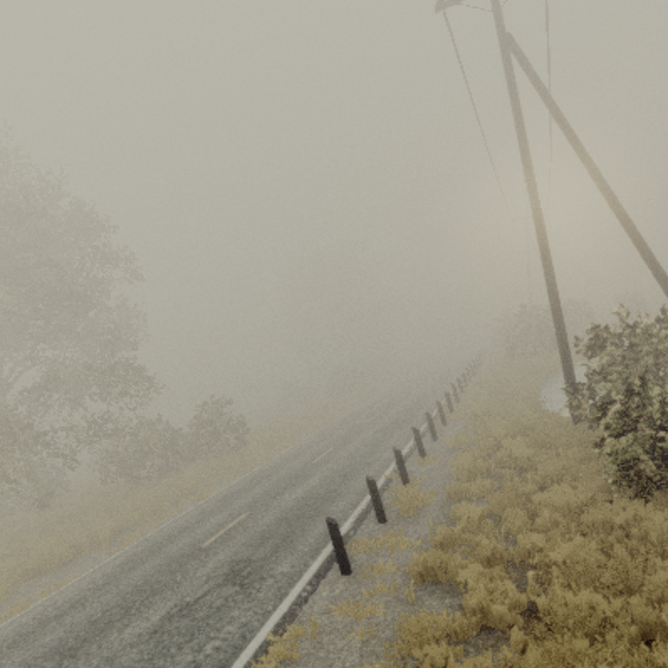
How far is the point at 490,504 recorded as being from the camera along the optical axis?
9687 millimetres

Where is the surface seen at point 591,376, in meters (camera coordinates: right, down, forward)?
(5.47, 0.98, 11.34)

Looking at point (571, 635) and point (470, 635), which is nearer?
point (571, 635)

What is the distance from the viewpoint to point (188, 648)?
24.3 feet

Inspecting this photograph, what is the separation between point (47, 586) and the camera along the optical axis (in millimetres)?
13290

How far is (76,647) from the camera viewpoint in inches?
332

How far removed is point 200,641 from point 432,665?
3.63 metres

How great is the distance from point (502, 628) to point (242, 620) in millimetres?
3981

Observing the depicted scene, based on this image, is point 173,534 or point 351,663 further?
point 173,534

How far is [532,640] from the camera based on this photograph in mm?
5367

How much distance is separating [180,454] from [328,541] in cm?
2169

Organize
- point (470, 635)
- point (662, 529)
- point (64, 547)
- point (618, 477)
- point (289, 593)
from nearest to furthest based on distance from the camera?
point (470, 635)
point (662, 529)
point (618, 477)
point (289, 593)
point (64, 547)

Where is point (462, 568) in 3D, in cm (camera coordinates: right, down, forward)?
(191, 352, 767)

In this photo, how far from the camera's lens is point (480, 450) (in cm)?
1410

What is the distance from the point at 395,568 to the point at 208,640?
3136mm

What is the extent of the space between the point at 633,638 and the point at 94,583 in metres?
11.2

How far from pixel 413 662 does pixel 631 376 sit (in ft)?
23.7

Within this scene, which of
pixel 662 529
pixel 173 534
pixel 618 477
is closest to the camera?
pixel 662 529

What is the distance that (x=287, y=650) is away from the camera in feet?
22.9

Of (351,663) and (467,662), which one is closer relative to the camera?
(467,662)

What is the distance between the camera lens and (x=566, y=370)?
14445 millimetres

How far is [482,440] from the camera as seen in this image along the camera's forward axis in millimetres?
15683
